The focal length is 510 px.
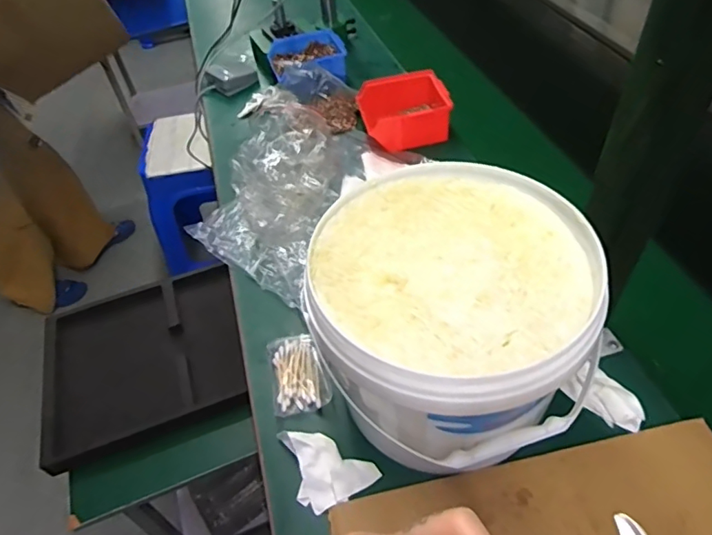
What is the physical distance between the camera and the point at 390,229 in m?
0.457

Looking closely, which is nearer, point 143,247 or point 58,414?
point 58,414

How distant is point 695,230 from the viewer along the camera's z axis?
1.445 metres

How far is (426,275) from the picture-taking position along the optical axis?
403 mm

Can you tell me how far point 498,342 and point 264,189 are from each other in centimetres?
44.8

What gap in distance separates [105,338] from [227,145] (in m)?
0.406

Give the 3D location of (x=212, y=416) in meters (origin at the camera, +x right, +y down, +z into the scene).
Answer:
(-0.224, 0.232, 0.798)

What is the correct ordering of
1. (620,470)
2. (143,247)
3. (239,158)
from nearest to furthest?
(620,470) → (239,158) → (143,247)

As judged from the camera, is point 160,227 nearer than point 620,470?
No

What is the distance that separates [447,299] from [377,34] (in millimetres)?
975

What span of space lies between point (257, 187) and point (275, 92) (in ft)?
1.048

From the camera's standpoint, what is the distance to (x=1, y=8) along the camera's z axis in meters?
1.143

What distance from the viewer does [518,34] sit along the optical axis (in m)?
1.766

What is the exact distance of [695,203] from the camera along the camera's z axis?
144.0 centimetres

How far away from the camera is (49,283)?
1746 mm

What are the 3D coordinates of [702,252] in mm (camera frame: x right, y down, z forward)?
(968, -41, 1430)

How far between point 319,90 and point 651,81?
562 millimetres

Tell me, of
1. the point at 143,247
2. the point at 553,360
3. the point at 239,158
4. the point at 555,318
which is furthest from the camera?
the point at 143,247

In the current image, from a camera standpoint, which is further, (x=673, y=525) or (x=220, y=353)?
(x=220, y=353)

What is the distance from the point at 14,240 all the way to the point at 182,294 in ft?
3.060

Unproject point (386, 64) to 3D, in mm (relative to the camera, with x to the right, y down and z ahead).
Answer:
(65, -428, 1081)

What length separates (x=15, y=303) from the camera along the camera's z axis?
176.7 cm

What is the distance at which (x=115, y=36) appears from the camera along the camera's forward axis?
1.549m
